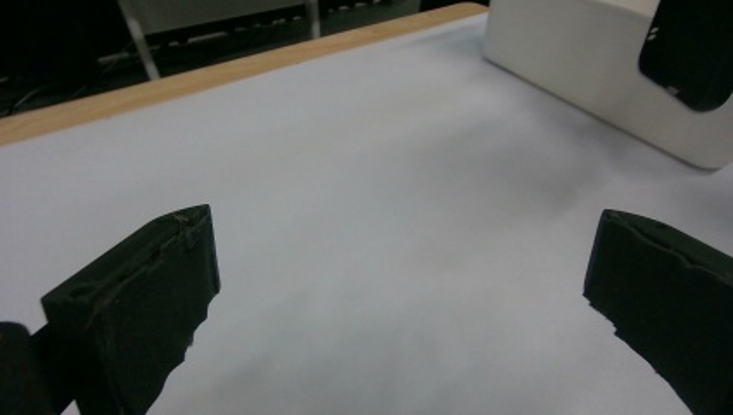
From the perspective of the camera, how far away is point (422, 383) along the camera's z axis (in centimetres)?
18.4

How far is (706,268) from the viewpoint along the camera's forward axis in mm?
64

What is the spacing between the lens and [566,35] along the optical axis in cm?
34.7

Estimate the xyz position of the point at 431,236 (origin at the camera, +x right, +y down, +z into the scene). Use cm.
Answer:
(4.3, 1.9, 25.0)

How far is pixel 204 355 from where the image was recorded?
0.627ft

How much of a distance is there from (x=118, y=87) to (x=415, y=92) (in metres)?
1.708

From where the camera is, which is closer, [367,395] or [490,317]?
[367,395]

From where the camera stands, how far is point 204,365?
0.615ft

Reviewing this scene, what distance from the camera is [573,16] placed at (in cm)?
33.4

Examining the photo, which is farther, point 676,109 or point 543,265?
point 676,109

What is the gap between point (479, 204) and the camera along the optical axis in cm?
27.2

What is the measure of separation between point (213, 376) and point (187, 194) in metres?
0.141

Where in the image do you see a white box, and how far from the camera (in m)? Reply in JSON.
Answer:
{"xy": [586, 78], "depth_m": 0.347}

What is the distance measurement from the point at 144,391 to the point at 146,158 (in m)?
0.287

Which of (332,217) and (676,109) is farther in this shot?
(676,109)

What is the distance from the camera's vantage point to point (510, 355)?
0.194 meters

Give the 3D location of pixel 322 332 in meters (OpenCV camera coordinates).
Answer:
(-0.024, 0.067, 0.201)

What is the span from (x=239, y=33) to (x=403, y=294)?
2229 mm
